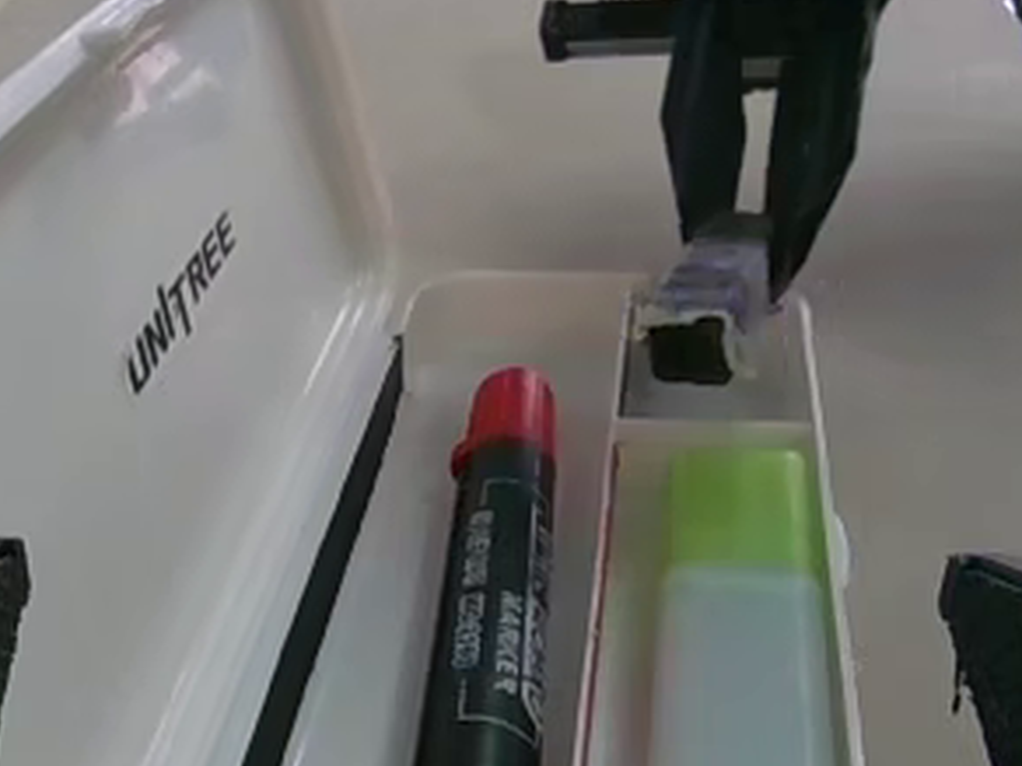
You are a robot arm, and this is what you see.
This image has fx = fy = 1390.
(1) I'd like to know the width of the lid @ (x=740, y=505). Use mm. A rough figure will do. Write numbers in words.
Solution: twenty-five millimetres
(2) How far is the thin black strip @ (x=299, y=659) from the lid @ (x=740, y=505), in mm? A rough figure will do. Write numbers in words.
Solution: eighty-one millimetres
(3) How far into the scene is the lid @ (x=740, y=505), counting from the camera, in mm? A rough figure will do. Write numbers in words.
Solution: two hundred forty millimetres
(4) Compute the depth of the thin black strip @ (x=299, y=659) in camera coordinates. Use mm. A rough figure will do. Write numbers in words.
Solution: two hundred twenty-three millimetres
